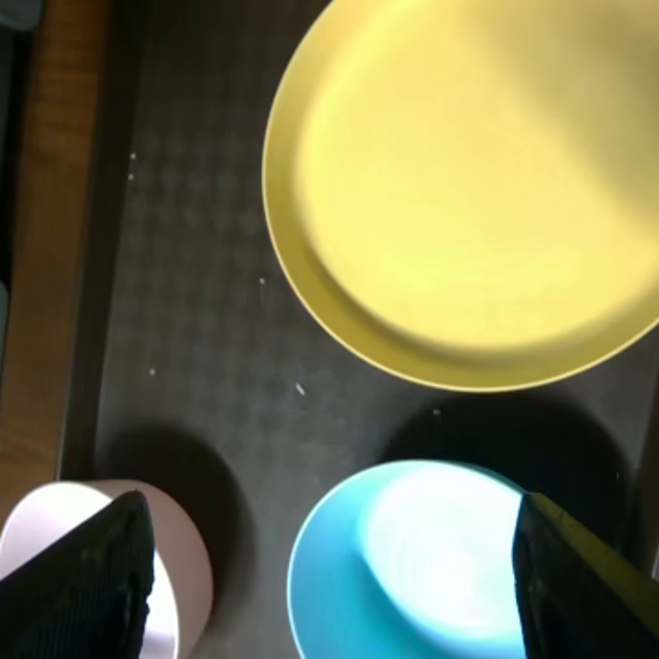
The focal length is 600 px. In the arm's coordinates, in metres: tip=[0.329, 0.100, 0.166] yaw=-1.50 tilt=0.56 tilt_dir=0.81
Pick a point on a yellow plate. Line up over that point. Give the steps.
Yellow plate: at (507, 136)
Spot straight below the gripper: (484, 403)
Offset right in the image ≈ 0.009 m
Offset up in the image ≈ 0.111 m
Image right, in the arm's axes = (cos(yaw), sin(yaw)) = (cos(-1.50), sin(-1.50)) = (0.071, -0.997)
Image up, in the arm's axes = (-sin(yaw), cos(yaw)) = (0.997, 0.071)
Move = offset right × image right + offset up × image up = 0.009 × (0.071, -0.997) + 0.111 × (0.997, 0.071) = (0.111, -0.001) m
Goal = tip + move = (0.329, 0.100) + (0.111, -0.001) = (0.440, 0.099) m
Distance to move = √(0.111² + (-0.001)²) = 0.111 m
Lined up before the move (within 0.02 m)? 0.111 ≥ 0.02, so no
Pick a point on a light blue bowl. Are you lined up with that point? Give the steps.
Light blue bowl: at (401, 568)
Spot straight below the gripper: (484, 403)
Offset right in the image ≈ -0.036 m
Offset up in the image ≈ -0.077 m
Image right, in the arm's axes = (cos(yaw), sin(yaw)) = (cos(-1.50), sin(-1.50)) = (0.071, -0.997)
Image up, in the arm's axes = (-sin(yaw), cos(yaw)) = (0.997, 0.071)
Move = offset right × image right + offset up × image up = -0.036 × (0.071, -0.997) + (-0.077) × (0.997, 0.071) = (-0.079, 0.030) m
Goal = tip + move = (0.329, 0.100) + (-0.079, 0.030) = (0.250, 0.130) m
Distance to move = √((-0.079)² + 0.030²) = 0.085 m
Lined up (within 0.02 m)? 0.085 ≥ 0.02, so no
